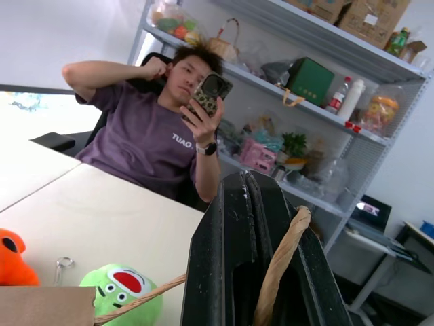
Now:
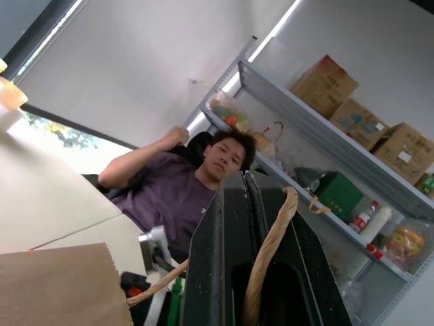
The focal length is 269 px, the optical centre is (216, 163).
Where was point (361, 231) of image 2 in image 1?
[337, 111]
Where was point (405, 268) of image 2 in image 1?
[383, 134]
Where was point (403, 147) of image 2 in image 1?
[368, 9]
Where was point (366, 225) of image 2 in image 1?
[342, 104]
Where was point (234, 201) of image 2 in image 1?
on the gripper
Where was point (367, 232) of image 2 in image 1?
[343, 111]
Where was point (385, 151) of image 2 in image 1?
[350, 19]
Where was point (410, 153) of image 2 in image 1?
[376, 13]
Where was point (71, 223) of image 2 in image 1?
[22, 189]
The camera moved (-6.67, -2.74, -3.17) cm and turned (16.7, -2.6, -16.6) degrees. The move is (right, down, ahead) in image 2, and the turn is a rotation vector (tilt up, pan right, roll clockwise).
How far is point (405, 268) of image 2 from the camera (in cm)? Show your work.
Same point in image 1: (383, 134)
Lens distortion: small
Without the rotation = (383, 134) rotated by (-16.7, 2.6, 16.6) degrees = (397, 267)
Disparity in x = 397 - 405 = -8 px, too small to triangulate
Depth by eye ~ 135.0 cm
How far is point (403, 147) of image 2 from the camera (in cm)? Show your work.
Same point in image 1: (368, 9)
Lens distortion: small
Without the rotation = (368, 9) rotated by (-16.7, 2.6, 16.6) degrees = (395, 143)
Disparity in x = 395 - 403 = -8 px, too small to triangulate
Depth by eye ~ 139.8 cm
